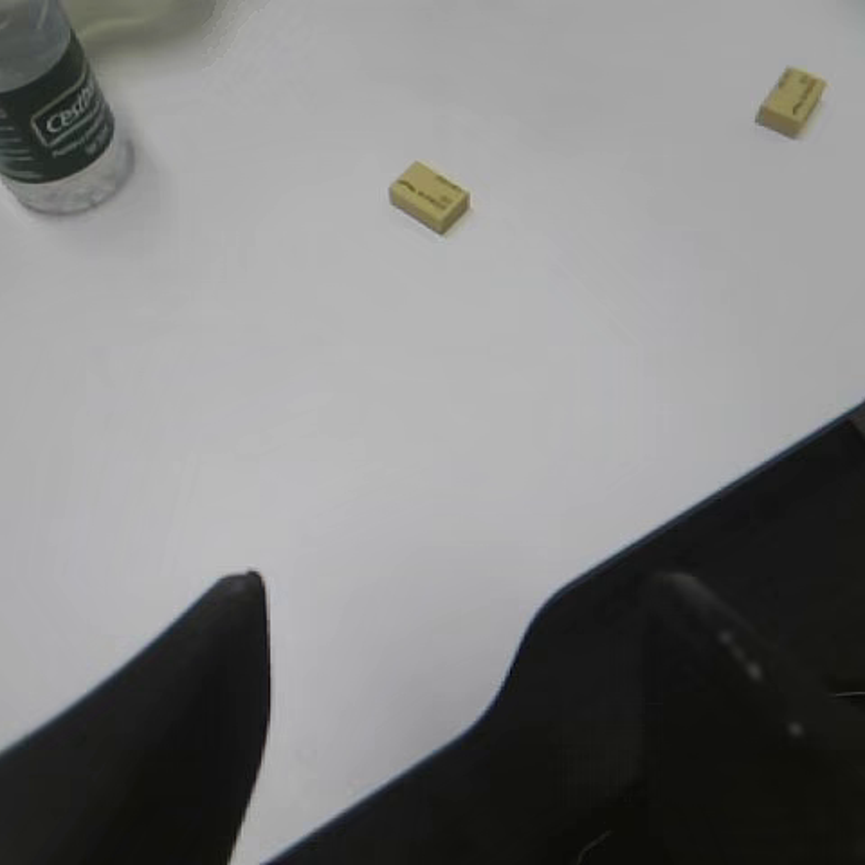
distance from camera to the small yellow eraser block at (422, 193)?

The depth is 40.2 centimeters.

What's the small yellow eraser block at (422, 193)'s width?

Maybe 2.2 centimeters.

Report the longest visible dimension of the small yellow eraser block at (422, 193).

It measures roughly 3.4 centimeters.

